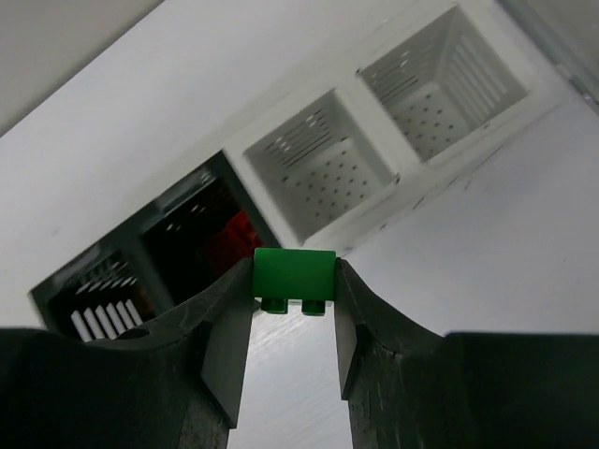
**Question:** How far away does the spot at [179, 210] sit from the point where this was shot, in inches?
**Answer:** Estimated at 10.3 inches.

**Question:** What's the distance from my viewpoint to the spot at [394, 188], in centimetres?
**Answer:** Somewhere near 22.9 centimetres.

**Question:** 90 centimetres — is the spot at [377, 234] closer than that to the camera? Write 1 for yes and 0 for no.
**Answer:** 1

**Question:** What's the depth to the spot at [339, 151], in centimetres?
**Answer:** 34.6 centimetres, roughly.

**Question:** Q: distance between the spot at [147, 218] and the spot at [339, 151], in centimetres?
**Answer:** Around 17.9 centimetres, point to point.

